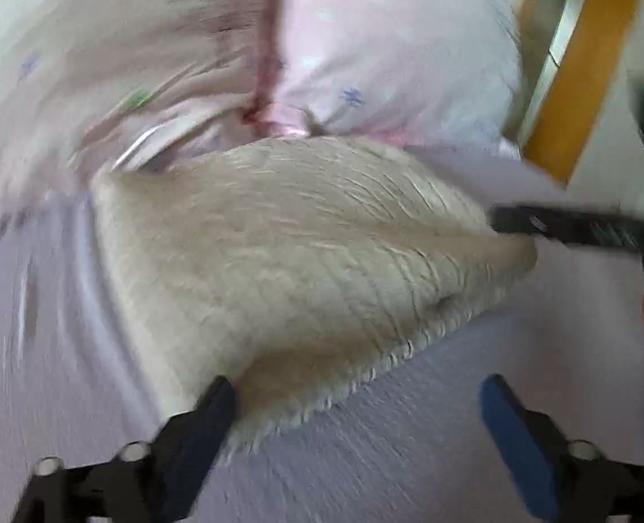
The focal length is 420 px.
> Please tell me the depth of the spot at pixel [241, 498] as seen from the camera. In mm, please.
128 millimetres.
> Of the spot at pixel [387, 71] and the spot at pixel [176, 128], which one is farther from the camera?
The spot at pixel [387, 71].
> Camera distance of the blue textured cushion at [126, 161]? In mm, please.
Can't see any blue textured cushion.
